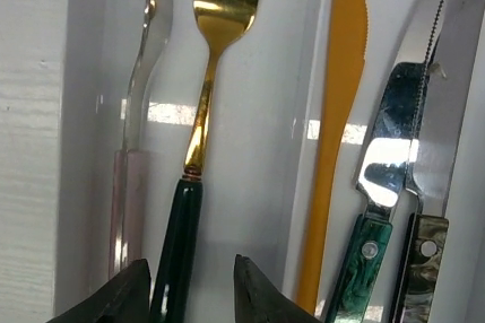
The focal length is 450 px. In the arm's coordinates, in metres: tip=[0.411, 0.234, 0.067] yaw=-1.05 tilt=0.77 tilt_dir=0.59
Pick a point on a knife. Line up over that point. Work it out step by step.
Knife: at (429, 173)
Spot straight below the gripper: (199, 251)
Offset right in the picture ≈ 0.088 m
Offset up in the picture ≈ 0.031 m
Picture right, in the arm's axes = (cos(yaw), sin(yaw)) = (cos(-1.05), sin(-1.05)) = (0.498, -0.867)
Picture up, in the arm's axes = (-sin(yaw), cos(yaw)) = (0.867, 0.498)
Move = offset right × picture right + offset up × picture up = 0.088 × (0.498, -0.867) + 0.031 × (0.867, 0.498) = (0.071, -0.061) m
Target = tip + move = (0.411, 0.234) + (0.071, -0.061) = (0.482, 0.173) m
Distance to move = √(0.071² + (-0.061)²) = 0.094 m
Lined up before moving (within 0.02 m)? 0.094 ≥ 0.02, so no
